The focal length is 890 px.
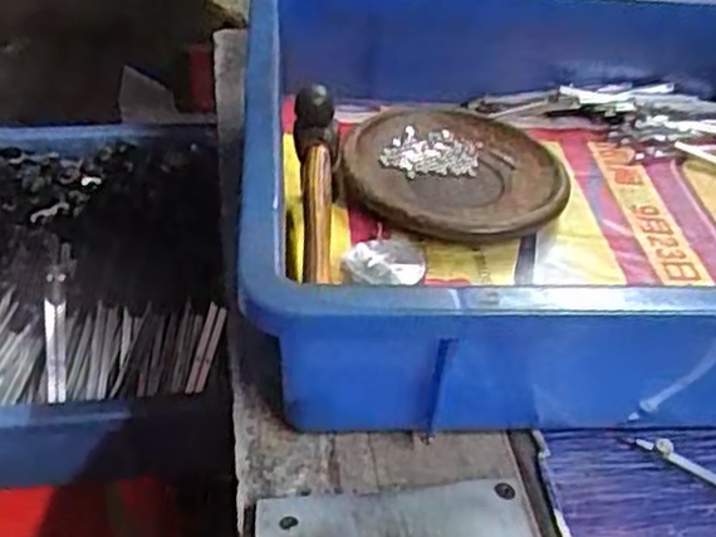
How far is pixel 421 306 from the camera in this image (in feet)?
0.91

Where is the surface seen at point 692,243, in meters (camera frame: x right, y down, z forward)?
(0.170, -0.013, 0.445)

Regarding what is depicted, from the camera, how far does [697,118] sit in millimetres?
524

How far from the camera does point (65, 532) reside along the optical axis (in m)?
0.56

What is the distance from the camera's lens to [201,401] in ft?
1.55

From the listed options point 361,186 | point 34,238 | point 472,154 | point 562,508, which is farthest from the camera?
point 34,238

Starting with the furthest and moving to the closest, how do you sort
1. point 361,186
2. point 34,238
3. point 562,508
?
point 34,238 > point 361,186 > point 562,508

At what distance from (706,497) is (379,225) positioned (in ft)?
0.61

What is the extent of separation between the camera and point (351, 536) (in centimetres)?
29.2

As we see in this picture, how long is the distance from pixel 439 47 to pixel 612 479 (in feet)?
1.04

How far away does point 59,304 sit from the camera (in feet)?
1.66

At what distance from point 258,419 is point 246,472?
1.01 inches

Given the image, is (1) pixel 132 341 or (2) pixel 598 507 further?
(1) pixel 132 341

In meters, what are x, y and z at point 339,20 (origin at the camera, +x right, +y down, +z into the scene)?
(-0.010, -0.144, 0.523)

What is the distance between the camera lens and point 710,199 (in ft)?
1.55

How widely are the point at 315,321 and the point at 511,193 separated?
0.20 metres

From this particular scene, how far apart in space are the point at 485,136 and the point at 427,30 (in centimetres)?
9.3

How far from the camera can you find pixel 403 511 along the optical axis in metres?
0.30

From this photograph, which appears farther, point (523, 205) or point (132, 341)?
point (132, 341)

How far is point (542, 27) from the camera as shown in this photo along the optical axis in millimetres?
542

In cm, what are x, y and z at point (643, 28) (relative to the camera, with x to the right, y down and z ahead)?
(17.3, -14.6, 53.7)

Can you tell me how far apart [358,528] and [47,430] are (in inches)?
8.95
